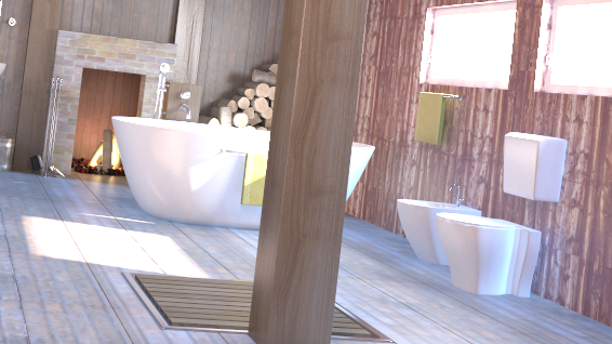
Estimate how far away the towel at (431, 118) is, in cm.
688.6
